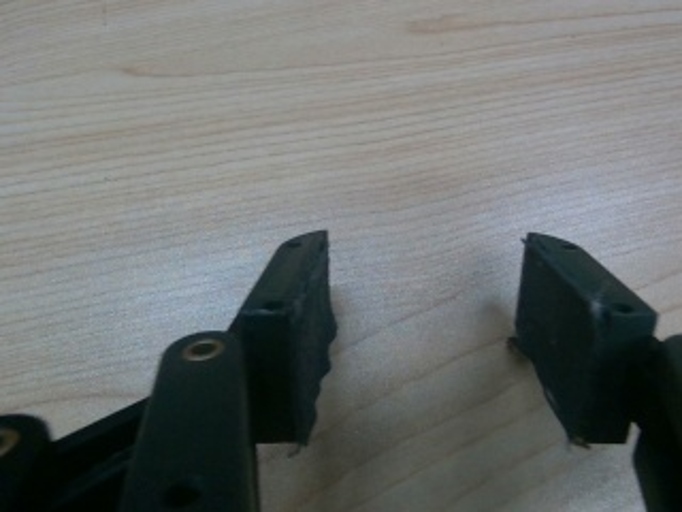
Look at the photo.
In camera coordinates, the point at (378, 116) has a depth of 5.3 in.
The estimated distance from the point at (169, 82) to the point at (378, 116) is 2.6 in.
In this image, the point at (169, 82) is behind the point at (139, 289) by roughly 1.2 in.
